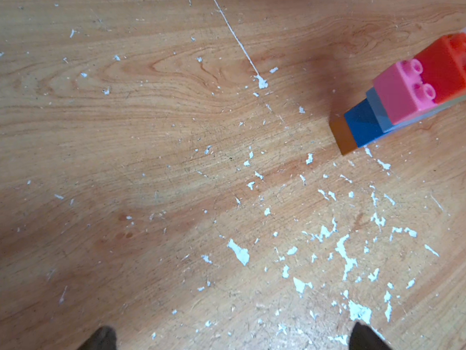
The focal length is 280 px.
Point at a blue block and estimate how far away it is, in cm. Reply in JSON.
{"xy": [364, 127], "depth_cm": 23.7}
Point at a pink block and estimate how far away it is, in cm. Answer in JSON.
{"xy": [407, 97], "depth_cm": 18.0}
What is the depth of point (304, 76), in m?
0.278
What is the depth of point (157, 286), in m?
0.179
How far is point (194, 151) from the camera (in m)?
0.214
